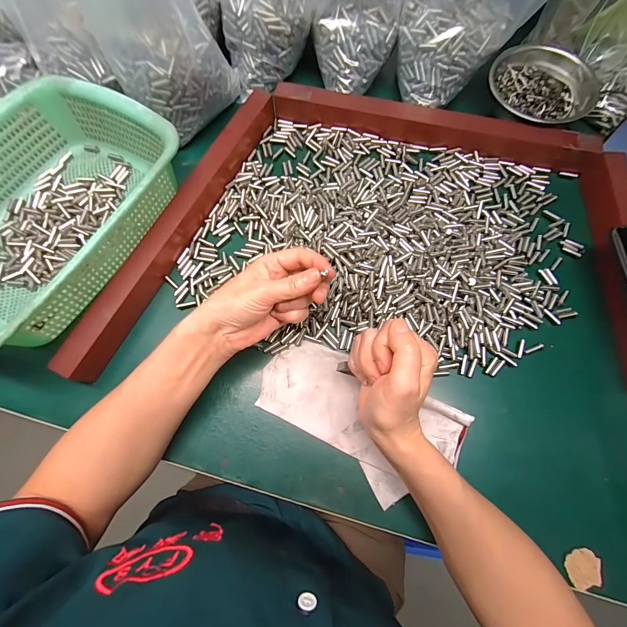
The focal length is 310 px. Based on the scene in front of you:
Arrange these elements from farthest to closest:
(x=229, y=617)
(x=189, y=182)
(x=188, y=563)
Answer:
(x=189, y=182) > (x=188, y=563) > (x=229, y=617)

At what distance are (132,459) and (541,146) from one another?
1.774 feet

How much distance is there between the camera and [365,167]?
1.314 feet

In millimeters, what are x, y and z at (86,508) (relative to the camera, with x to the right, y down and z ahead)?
(-179, 153, 245)

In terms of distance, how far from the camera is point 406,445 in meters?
0.231

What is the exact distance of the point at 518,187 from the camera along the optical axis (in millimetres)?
386

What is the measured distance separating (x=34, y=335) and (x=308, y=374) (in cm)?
26.0

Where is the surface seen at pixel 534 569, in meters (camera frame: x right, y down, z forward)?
(0.160, 0.185, 0.224)

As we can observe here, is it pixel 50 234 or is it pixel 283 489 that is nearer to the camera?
pixel 283 489

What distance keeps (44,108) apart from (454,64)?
1.610ft

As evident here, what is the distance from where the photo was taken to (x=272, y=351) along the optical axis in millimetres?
327

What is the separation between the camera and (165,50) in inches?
13.46

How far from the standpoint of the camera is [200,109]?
0.386 meters

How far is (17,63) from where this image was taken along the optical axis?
1.213 ft

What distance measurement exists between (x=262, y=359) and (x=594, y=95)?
496 mm

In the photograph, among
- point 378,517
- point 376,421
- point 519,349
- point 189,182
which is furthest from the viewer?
point 189,182

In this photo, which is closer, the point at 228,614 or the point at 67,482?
the point at 228,614

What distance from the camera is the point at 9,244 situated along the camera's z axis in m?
0.360

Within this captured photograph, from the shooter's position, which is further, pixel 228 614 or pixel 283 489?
pixel 283 489

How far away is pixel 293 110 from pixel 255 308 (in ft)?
1.058

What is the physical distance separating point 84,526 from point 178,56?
466mm

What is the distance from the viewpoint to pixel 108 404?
0.260 meters

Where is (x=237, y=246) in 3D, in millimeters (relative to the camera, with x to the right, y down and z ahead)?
(-91, -80, 371)
